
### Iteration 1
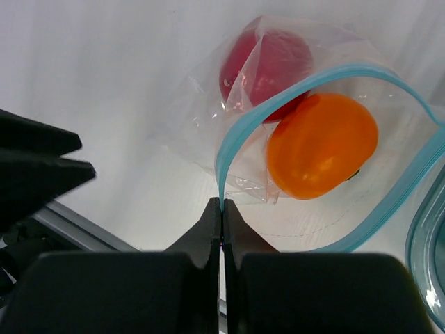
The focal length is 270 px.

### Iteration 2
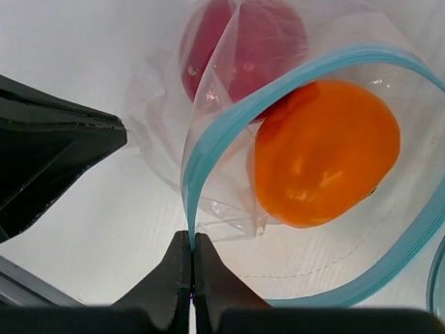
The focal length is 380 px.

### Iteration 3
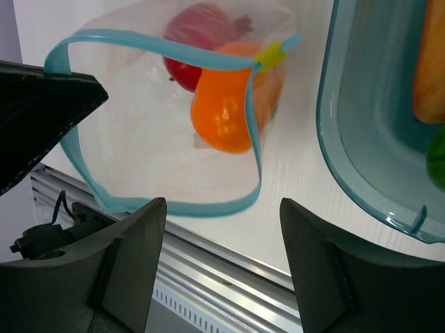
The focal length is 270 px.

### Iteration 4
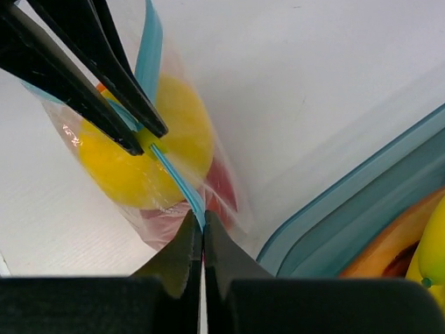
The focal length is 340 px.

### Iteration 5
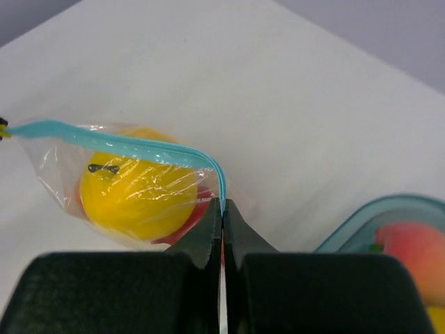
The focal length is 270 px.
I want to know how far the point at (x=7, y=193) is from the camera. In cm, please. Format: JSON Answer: {"estimate_cm": 38}
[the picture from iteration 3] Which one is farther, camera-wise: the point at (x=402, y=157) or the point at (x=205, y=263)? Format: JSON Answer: {"estimate": "point at (x=205, y=263)"}
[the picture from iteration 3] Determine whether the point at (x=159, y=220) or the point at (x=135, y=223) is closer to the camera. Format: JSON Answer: {"estimate": "point at (x=135, y=223)"}
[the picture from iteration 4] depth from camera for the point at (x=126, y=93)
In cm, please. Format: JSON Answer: {"estimate_cm": 12}
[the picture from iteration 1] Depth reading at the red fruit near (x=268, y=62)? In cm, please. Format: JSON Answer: {"estimate_cm": 20}
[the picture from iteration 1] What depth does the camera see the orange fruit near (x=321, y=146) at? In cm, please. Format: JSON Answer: {"estimate_cm": 18}
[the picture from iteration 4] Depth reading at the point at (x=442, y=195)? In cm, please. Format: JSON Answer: {"estimate_cm": 27}
